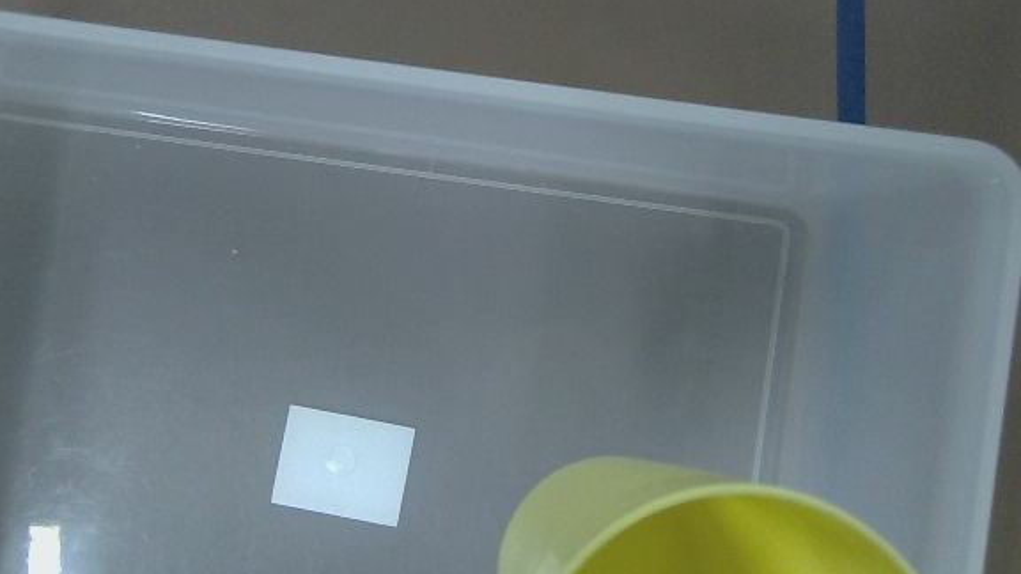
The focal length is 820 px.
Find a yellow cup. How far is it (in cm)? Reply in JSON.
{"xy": [720, 566], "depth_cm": 21.4}
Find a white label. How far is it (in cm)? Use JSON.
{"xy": [344, 465], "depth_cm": 28.7}
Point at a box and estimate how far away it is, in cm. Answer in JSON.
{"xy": [420, 89], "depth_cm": 19.6}
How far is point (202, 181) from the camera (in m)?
0.29
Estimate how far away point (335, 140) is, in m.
0.29
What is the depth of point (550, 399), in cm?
28.7
